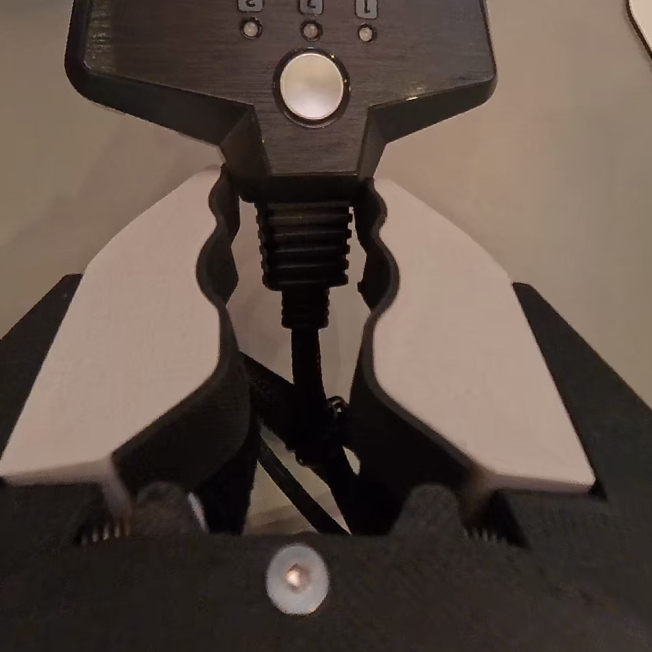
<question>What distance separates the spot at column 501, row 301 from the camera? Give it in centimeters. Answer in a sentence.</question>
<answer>The spot at column 501, row 301 appears at a camera distance of 9.0 cm.</answer>
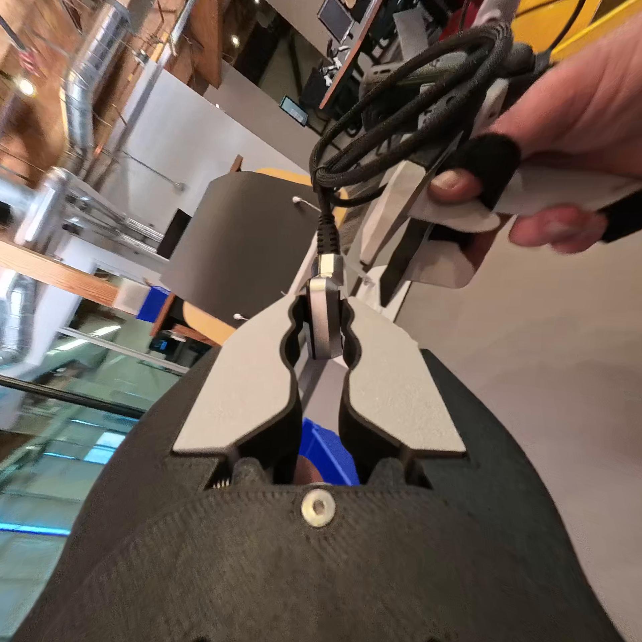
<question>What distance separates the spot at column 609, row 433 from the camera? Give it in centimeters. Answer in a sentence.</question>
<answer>The spot at column 609, row 433 appears at a camera distance of 19.4 cm.</answer>
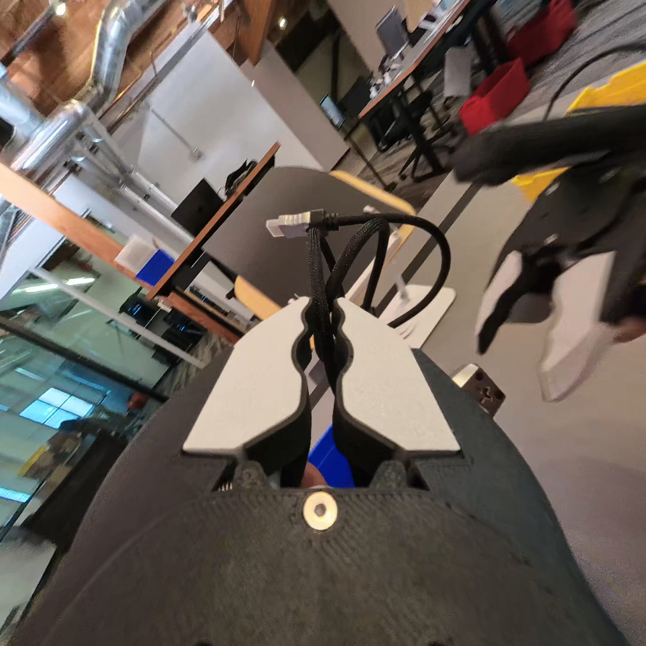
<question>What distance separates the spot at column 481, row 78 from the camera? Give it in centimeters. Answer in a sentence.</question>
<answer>The spot at column 481, row 78 appears at a camera distance of 296.9 cm.</answer>
